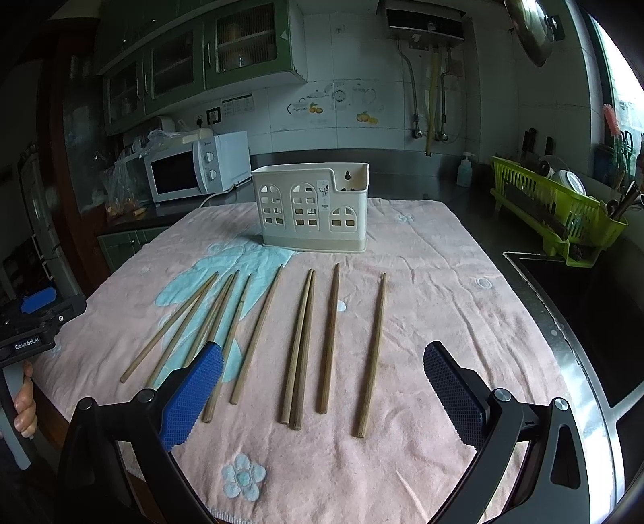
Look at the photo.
Please report the distance between the lens and the surface at (x=144, y=159). Answer: 84.5 cm
Along the viewing direction, how far away is the surface at (x=516, y=256)? Answer: 41.5 cm
Where along the depth axis is the surface at (x=426, y=145), counting from the camera? Answer: 100.9 cm
